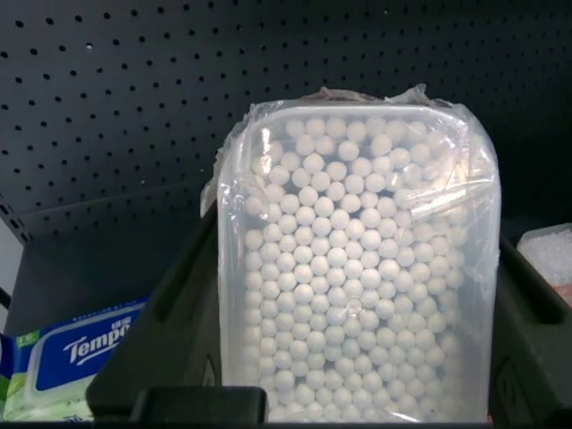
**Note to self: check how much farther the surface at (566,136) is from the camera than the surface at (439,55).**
6.0 inches

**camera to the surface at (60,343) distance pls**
13.7 inches

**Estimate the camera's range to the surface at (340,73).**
19.2 inches

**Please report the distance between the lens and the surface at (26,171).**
18.4 inches

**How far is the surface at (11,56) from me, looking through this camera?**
15.5 inches

